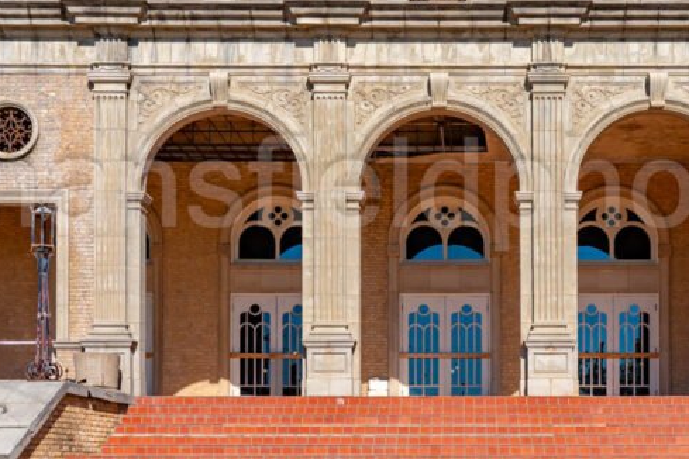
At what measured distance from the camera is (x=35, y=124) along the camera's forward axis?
27.2 metres

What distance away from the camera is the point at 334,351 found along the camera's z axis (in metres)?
26.4

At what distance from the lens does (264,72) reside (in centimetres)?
2701

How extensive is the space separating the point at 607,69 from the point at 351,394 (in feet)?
22.0

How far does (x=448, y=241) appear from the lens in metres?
32.2

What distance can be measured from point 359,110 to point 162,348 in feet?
24.3

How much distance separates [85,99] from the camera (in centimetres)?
2716

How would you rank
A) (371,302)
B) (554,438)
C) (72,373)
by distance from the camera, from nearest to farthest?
(554,438)
(72,373)
(371,302)

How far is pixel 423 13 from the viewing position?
2656 centimetres

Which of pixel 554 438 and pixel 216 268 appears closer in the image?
pixel 554 438

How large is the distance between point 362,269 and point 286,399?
7.33 m

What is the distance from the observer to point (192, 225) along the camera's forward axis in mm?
32081

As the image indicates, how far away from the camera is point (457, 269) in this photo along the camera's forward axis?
105ft

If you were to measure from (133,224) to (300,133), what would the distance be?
10.1 ft

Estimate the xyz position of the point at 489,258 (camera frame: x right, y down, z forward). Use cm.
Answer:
(281, 56, 3191)

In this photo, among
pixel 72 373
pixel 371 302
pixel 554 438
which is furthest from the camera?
pixel 371 302

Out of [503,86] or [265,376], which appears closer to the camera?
[503,86]

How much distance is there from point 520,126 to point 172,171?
836 centimetres

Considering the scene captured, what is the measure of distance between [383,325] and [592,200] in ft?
15.7

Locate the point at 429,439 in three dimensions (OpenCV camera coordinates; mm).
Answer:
(1137, 2829, 22214)

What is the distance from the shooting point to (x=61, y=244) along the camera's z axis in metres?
27.0

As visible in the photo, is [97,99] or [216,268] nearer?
[97,99]

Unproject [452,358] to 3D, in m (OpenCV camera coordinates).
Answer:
(2.08, 2.48, 31.68)
